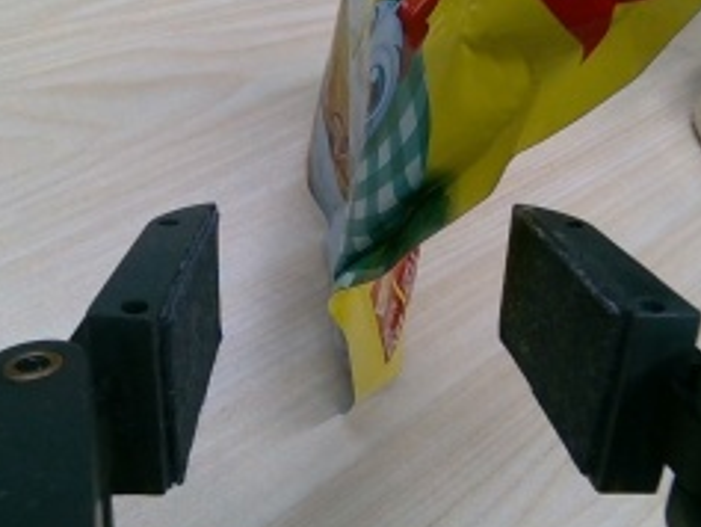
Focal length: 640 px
Input: How far away does the pouch at (403,199) sit from the point where this was shot?
Output: 0.107 m
Input: Tell me whether point (110,57) is closer to the camera than point (664,72). Reply YES or NO.
Output: YES
Input: I want to know how far point (409,436) is from the camera.
Output: 0.168 m
Input: Distance of point (368,143) from the lens?
Output: 0.113 m
Input: How far does point (622,347) lie from the point of view of this shot?
Output: 0.077 m
Input: What depth does the camera see point (235,146) at?
Output: 0.212 m
Input: what is distance of point (87,336) to the camera
Output: 0.075 m
